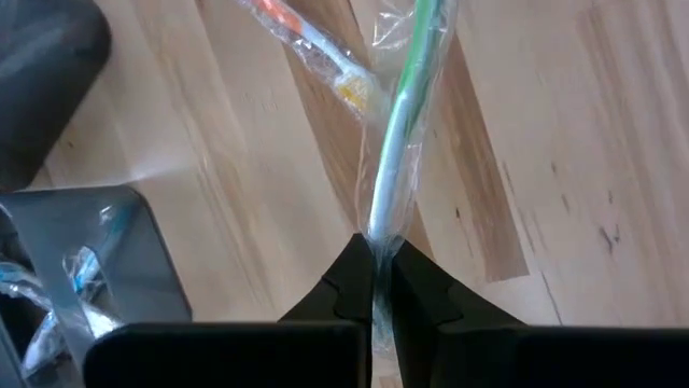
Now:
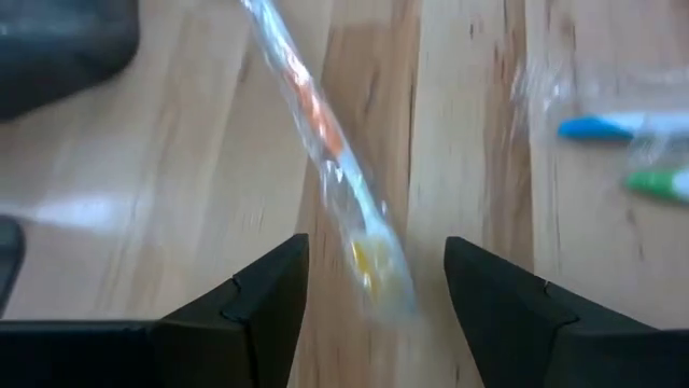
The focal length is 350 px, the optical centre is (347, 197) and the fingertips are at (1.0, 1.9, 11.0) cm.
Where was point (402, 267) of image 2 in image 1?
[374, 84]
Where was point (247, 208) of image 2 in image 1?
[262, 99]
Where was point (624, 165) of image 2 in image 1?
out of view
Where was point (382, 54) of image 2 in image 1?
out of view
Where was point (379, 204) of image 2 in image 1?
[343, 50]
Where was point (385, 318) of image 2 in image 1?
[375, 118]
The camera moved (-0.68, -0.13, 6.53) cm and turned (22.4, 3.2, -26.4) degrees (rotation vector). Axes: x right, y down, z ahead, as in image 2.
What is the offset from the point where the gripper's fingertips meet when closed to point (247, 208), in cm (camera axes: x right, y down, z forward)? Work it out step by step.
Same point in image 1: (262, 99)
Lens distortion: small, but the point shifts too little to triangulate reliably
Depth by eye: about 15.0 cm
Right of the camera = (x - centre x) * depth / focal length = (247 - 347) * 15.0 / 350 = -4.3 cm
Down from the camera = (y - centre y) * depth / focal length = (208 - 197) * 15.0 / 350 = 0.5 cm
Offset = (right, down, depth) - fingertips = (-4.3, 0.5, 15.0) - (1.0, 1.9, 11.0) = (-5.3, -1.4, 4.0) cm
If I closed now, would that point be between the fingertips? no
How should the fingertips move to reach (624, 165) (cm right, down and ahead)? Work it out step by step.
Same point in image 1: out of view, so can't triangulate
Depth by eye: about 12.3 cm
Right of the camera: about 9.9 cm
Down from the camera: about -1.1 cm
Offset = (right, down, depth) - fingertips = (9.9, -1.1, 12.3) - (1.0, 1.9, 11.0) = (8.9, -3.0, 1.3) cm
If I closed now, would that point be between the fingertips? no
